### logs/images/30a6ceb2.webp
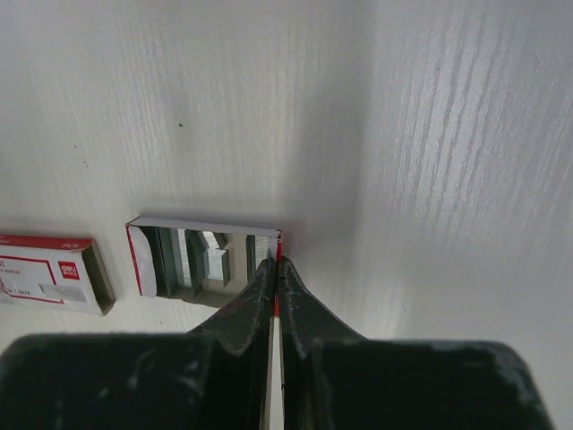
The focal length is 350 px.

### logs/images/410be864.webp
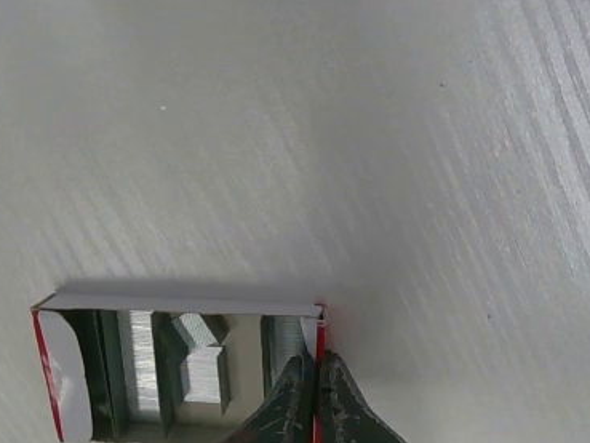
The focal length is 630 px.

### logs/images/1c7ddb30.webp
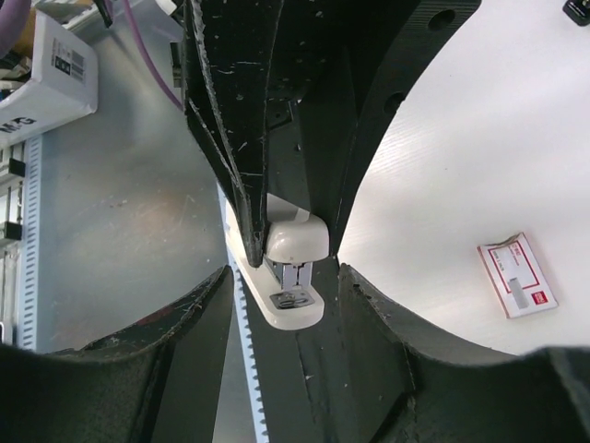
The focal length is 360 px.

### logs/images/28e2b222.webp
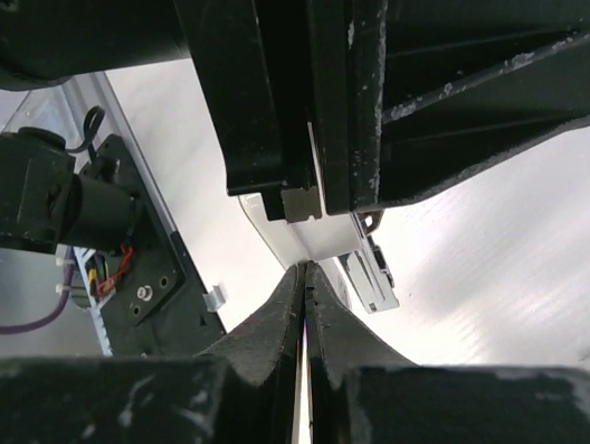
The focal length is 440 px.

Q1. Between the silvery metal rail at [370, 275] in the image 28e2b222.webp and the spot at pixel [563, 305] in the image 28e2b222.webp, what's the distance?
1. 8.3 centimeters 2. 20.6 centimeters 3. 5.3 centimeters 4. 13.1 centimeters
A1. 4

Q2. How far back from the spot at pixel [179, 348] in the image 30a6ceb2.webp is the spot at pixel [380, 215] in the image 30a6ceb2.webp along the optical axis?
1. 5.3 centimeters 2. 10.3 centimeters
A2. 2

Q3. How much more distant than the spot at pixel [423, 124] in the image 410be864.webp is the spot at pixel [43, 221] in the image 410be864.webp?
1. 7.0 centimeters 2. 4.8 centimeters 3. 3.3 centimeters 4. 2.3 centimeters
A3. 4

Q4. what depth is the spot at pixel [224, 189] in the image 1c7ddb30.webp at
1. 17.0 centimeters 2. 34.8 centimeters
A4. 1

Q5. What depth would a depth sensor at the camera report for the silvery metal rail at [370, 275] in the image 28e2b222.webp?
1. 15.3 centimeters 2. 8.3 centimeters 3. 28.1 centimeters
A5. 1

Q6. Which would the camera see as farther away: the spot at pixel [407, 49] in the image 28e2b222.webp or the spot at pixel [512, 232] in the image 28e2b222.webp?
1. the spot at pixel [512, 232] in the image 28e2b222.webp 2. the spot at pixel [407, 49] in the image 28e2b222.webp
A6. 1

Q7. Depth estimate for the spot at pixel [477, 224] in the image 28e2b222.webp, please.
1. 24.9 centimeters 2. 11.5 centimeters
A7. 1

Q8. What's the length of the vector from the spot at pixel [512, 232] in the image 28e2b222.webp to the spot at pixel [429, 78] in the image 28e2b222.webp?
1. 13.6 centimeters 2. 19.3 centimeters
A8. 2

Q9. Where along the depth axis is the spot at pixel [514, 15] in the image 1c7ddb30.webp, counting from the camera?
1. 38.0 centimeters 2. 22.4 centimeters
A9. 1

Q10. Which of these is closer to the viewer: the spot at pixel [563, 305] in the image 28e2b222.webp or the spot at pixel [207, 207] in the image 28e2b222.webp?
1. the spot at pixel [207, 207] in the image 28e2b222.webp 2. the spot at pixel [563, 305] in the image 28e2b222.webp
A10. 2

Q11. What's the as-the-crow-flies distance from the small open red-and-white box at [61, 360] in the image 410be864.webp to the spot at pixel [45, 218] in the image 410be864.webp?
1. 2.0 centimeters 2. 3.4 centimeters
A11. 2

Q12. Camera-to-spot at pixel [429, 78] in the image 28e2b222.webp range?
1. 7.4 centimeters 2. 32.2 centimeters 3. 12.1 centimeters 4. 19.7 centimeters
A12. 1

